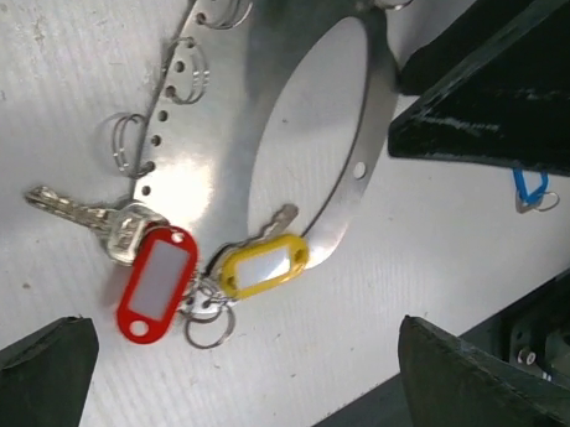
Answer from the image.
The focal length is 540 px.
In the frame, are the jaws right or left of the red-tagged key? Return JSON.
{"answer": "right"}
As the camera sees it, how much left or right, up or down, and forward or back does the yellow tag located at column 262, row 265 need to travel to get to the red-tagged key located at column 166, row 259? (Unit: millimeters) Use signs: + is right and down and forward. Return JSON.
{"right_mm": -39, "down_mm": -3, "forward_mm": -32}
